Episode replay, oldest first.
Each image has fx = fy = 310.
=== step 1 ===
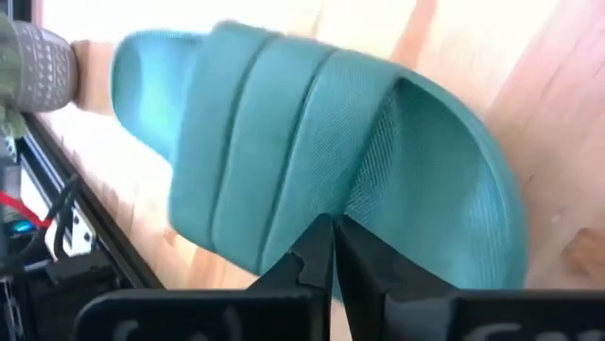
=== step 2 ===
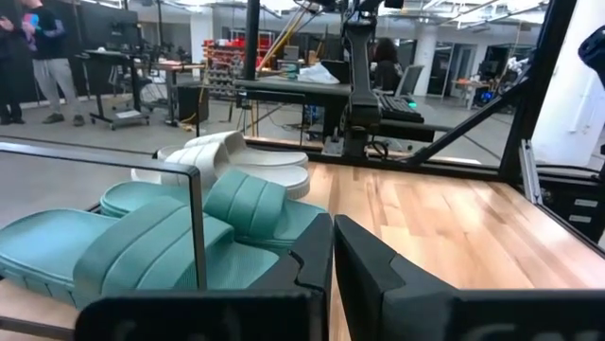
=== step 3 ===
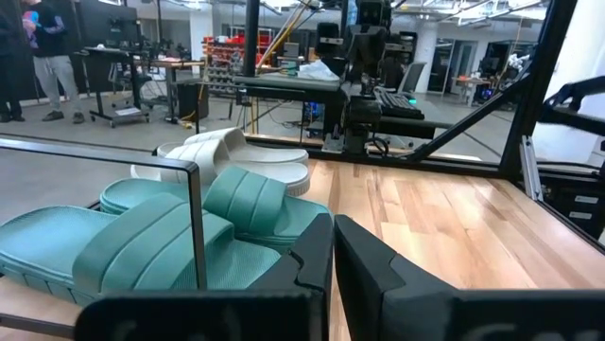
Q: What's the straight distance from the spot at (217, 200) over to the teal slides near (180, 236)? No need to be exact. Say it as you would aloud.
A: Nine centimetres.
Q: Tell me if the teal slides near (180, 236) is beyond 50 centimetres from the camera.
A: No.
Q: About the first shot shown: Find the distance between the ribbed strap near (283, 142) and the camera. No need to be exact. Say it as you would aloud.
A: Twelve centimetres.
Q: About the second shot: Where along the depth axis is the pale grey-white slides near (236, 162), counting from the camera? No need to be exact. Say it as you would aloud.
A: Fifty-eight centimetres.
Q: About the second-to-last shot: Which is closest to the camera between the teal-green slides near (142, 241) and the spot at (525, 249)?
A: The teal-green slides near (142, 241).
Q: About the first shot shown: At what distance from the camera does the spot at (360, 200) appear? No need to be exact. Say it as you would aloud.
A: Twelve centimetres.
